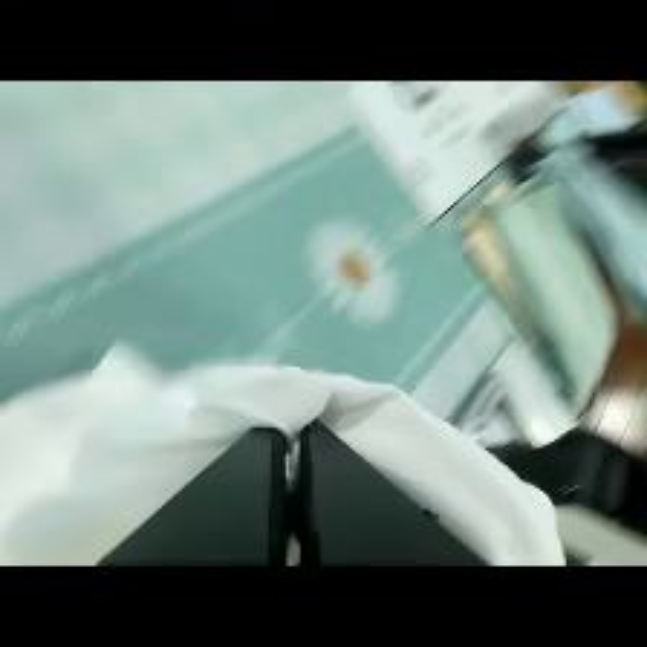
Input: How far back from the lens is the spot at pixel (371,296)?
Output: 66.9 cm or so.
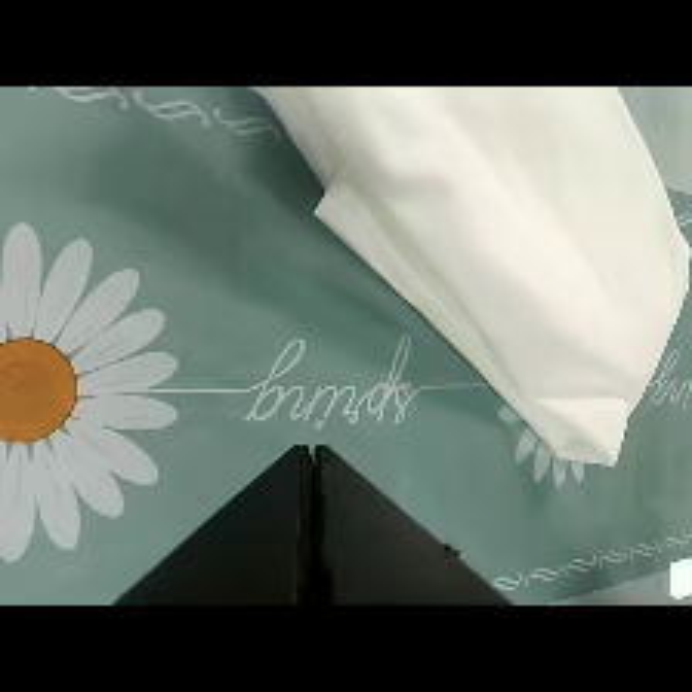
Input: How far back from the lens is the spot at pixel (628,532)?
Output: 49.1 cm or so.
